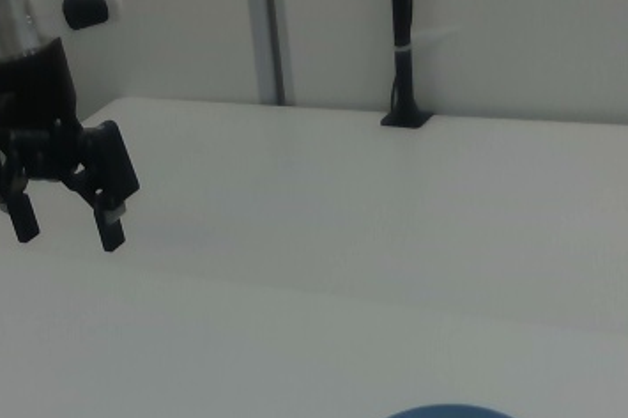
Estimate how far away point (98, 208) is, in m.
0.839
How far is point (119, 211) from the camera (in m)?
0.854
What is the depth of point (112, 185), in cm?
81.9
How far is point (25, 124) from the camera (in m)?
0.802
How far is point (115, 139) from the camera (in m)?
0.819
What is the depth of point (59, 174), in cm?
83.3
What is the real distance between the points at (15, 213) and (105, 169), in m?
0.120
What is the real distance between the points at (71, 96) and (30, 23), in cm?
6.9
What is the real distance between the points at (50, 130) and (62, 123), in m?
0.013
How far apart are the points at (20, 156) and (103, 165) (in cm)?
7.6
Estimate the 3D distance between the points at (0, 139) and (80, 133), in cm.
7.8
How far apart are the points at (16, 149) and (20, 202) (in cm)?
6.9
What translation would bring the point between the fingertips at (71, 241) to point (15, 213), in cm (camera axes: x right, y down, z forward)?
-4.7, -2.4, 0.0
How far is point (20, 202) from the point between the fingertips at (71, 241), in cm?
5.5
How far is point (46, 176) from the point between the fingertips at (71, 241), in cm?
6.6
